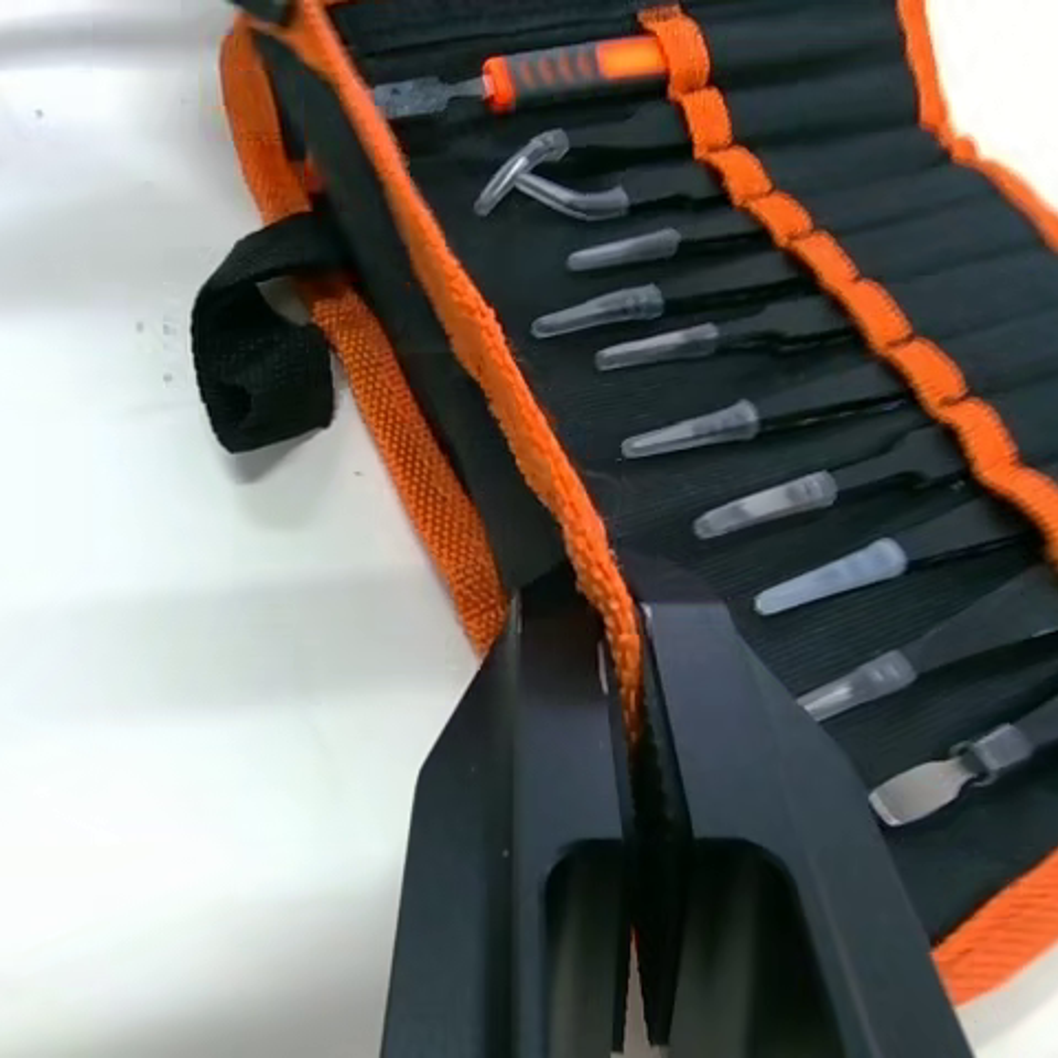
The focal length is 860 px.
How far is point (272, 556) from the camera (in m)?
0.125
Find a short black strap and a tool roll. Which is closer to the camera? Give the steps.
Short black strap: at (258, 362), depth ≈ 13.3 cm
Tool roll: at (671, 285), depth ≈ 16.0 cm
Comparison: 13.3 < 16.0
Answer: short black strap
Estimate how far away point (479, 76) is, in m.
0.175
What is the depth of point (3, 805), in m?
0.102
